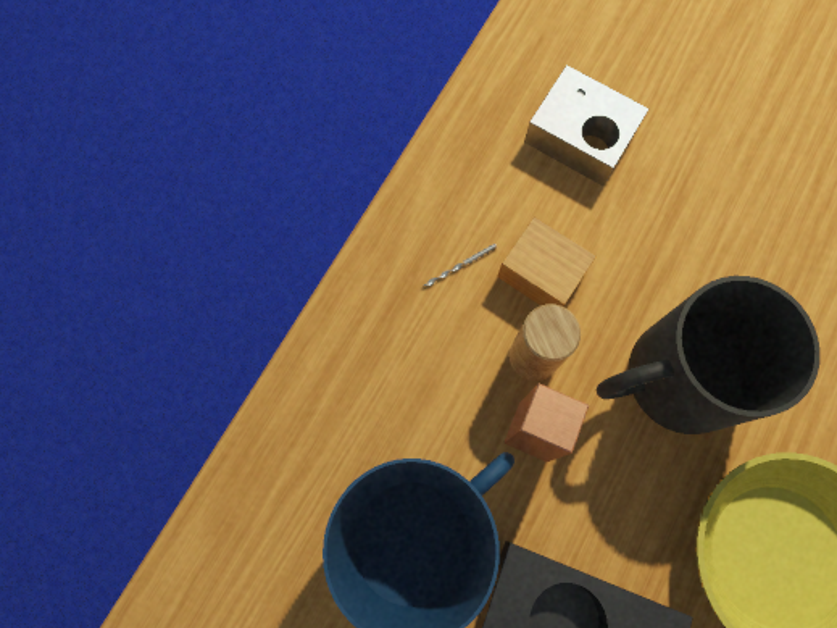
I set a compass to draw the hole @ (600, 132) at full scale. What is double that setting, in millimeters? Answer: 28
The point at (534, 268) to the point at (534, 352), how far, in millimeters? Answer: 81
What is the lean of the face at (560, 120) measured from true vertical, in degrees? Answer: 90
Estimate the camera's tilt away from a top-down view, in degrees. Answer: 13
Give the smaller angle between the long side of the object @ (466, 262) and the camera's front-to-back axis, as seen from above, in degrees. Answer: 60
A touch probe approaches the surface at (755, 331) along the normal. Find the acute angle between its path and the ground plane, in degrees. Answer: 0
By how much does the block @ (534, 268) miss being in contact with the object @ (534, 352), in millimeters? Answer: 16
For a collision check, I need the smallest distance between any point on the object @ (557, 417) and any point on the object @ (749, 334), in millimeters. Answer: 18
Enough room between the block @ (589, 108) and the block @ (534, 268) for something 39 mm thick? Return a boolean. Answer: True
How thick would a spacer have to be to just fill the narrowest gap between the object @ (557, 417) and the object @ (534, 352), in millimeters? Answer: 17
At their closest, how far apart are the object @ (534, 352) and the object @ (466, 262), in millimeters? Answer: 62
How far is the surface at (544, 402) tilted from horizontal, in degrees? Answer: 0
